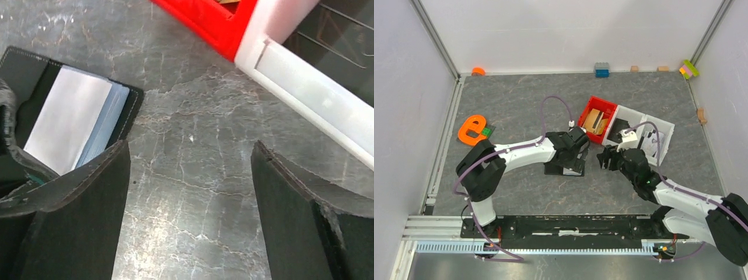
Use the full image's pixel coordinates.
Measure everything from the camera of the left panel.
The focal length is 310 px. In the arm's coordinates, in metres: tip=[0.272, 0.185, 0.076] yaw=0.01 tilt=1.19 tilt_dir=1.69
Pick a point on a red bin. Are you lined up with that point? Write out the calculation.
Red bin: pixel (178, 1)
Where the gripper would land, going straight down: (216, 163)
Offset right in the image ≈ -0.017 m
Offset up in the image ≈ 0.108 m
Image right, in the arm's axes = (cos(yaw), sin(yaw)) = (cos(0.01), sin(0.01)) = (1.000, 0.010)
Image up, in the arm's axes = (-sin(yaw), cos(yaw)) = (-0.010, 1.000)
Move = offset right × image right + offset up × image up = -0.017 × (1.000, 0.010) + 0.108 × (-0.010, 1.000) = (-0.018, 0.108) m
New position = tip + move = (0.272, 0.185) + (-0.018, 0.108) = (0.254, 0.293) m
Distance to move = √((-0.018)² + 0.108²) = 0.109 m
Lined up (within 0.02 m)? 0.109 ≥ 0.02, so no
